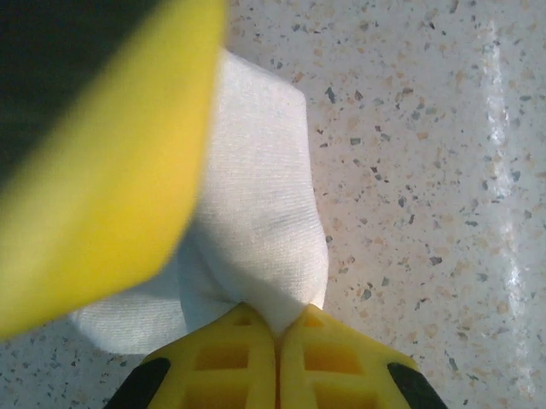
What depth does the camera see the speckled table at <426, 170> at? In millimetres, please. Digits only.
107
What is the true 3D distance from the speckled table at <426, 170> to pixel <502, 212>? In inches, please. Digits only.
1.0
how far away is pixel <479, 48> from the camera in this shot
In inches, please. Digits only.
4.1
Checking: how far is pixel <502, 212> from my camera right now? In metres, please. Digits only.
0.102
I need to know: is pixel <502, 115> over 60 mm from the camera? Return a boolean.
True
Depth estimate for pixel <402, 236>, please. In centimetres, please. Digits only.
10.8
